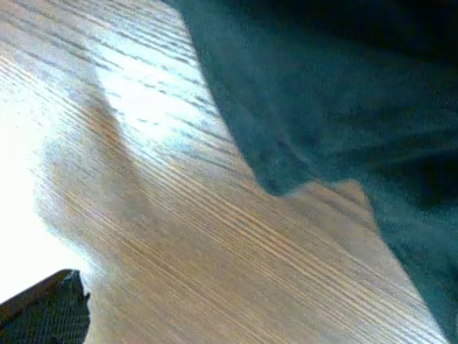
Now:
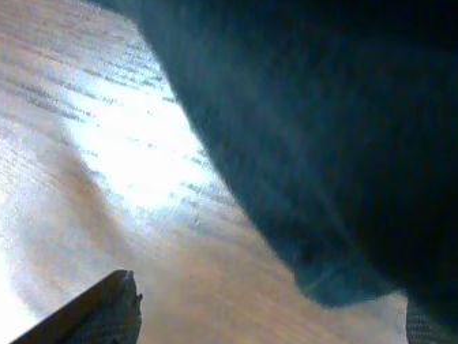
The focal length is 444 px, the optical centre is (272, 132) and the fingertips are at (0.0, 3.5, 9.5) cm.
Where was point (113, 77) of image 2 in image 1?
[140, 39]
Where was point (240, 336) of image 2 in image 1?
[242, 252]
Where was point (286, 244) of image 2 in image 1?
[250, 151]
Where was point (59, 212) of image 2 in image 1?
[82, 140]
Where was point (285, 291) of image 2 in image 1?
[266, 210]
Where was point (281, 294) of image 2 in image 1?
[264, 214]
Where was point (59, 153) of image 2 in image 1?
[88, 93]
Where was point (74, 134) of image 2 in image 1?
[102, 79]
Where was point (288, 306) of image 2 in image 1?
[268, 225]
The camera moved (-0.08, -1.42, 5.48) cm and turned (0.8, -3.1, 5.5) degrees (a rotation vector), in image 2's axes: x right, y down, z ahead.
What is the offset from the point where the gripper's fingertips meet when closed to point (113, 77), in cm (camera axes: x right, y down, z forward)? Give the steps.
In image 1: (140, 39)
Lens distortion: small
With the camera's turn undone = (140, 39) rotated by (-0.8, 3.1, -5.5) degrees = (158, 58)
Shift in x = 158 - 113 = 45 px
Pixels from centre = 158 - 272 = -114 px
Depth = (focal length * move right - pixels from centre * move ahead) / shift = (444 * (-0.08) - (-114) * 5.48) / 45 = (-35.52 - (-624.72)) / 45 = 589.2 / 45 = 13.1 cm
Right of the camera = (x - centre x) * depth / focal length = (113 - 272) * 13.1 / 444 = -4.7 cm
Down from the camera = (y - centre y) * depth / focal length = (77 - 132) * 13.1 / 444 = -1.6 cm
Offset = (right, down, depth) - fingertips = (-4.7, -1.6, 13.1) - (0.0, 3.5, 9.5) = (-4.7, -5.1, 3.6) cm
Between the fingers? no
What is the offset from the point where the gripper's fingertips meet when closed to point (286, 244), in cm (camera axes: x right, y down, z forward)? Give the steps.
In image 1: (250, 151)
Lens distortion: small
With the camera's turn undone = (250, 151) rotated by (-0.8, 3.1, -5.5) degrees = (276, 158)
Shift in y = 158 - 244 = -86 px
Pixels from centre = 158 - 132 = 26 px
Depth = (focal length * move down - pixels from centre * move ahead) / shift = (444 * (-1.42) - 26 * 5.48) / (-86) = (-630.48 - 142.48) / (-86) = -772.96 / (-86) = 9.0 cm
Right of the camera = (x - centre x) * depth / focal length = (286 - 272) * 9.0 / 444 = 0.3 cm
Down from the camera = (y - centre y) * depth / focal length = (244 - 132) * 9.0 / 444 = 2.3 cm
Offset = (right, down, depth) - fingertips = (0.3, 2.3, 9.0) - (0.0, 3.5, 9.5) = (0.3, -1.2, -0.5) cm
Between the fingers? maybe
